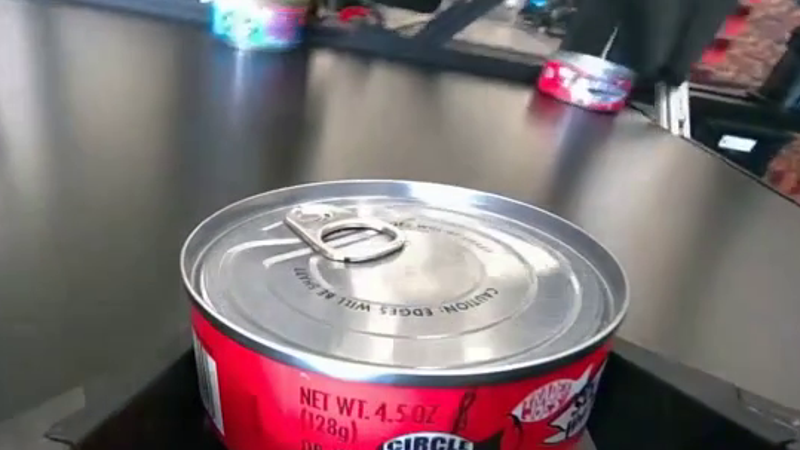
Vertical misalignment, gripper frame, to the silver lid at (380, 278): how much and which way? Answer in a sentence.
From the hand camera's perspective, the silver lid at (380, 278) is offset from the gripper centerline by 2.2 centimeters up.
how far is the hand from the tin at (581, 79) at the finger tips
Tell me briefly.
The tin at (581, 79) sits 42.8 centimeters from the gripper's fingertips.
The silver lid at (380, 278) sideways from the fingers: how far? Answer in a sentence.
Laterally, the silver lid at (380, 278) lies away from the gripper tips by 0.4 centimeters to the left.
